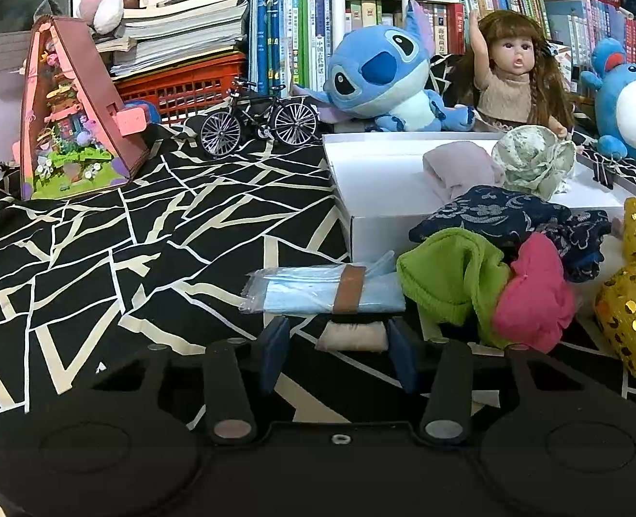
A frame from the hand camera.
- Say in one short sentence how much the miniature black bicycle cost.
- I can't tell the bicycle's cost from the photo.
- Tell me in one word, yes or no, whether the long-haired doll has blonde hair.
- No
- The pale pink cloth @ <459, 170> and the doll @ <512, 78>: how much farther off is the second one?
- Something like 158 mm.
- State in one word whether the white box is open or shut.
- Open
